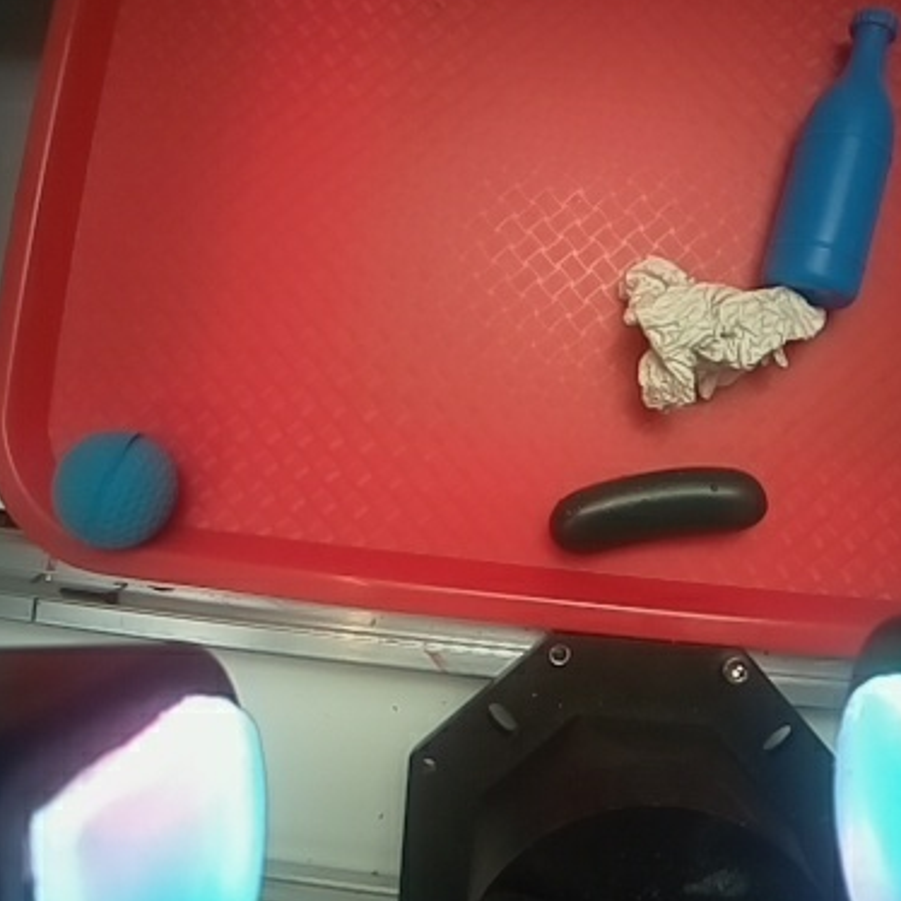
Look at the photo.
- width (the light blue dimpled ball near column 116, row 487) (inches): 1.6
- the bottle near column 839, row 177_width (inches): 1.3
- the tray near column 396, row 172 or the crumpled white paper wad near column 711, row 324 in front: crumpled white paper wad
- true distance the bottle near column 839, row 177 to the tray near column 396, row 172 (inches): 6.2
